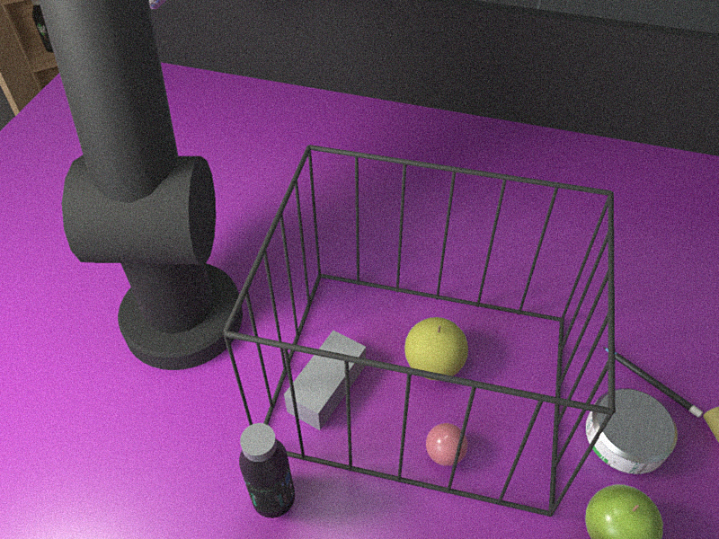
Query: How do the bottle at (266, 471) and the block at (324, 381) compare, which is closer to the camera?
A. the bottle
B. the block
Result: A
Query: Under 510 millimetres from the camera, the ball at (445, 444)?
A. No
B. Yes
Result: A
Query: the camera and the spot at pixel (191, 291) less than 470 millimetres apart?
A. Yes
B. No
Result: B
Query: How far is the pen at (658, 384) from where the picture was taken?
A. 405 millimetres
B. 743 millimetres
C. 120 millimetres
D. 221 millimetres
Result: B
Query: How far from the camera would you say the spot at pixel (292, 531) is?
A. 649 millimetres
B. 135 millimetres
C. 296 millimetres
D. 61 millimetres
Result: A
